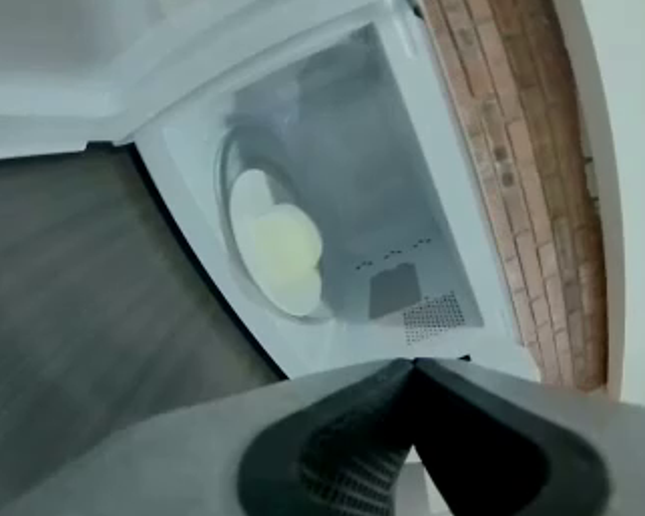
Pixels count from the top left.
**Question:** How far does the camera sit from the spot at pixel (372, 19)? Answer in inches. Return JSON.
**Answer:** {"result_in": 6.4}

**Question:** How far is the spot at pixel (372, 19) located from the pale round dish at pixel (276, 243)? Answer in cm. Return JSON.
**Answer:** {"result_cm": 22.9}

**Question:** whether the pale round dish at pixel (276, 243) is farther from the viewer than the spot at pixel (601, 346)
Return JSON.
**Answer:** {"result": false}

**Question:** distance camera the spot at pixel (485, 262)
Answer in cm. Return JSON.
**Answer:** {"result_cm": 22.8}

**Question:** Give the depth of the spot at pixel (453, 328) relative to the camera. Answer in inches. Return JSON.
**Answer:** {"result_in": 11.3}

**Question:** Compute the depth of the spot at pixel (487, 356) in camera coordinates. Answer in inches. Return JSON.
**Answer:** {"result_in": 11.0}

